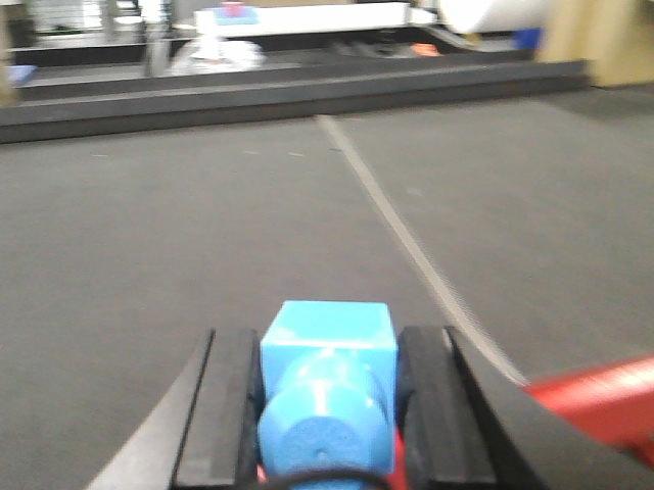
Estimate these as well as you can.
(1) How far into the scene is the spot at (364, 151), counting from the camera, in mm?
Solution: 1042
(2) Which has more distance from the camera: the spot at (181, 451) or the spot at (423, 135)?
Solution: spot at (423, 135)
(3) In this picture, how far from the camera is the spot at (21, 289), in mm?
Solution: 684
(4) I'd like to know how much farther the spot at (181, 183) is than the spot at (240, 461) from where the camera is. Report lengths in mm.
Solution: 859
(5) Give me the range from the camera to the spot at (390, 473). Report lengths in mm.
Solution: 95
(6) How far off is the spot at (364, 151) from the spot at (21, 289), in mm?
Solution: 646
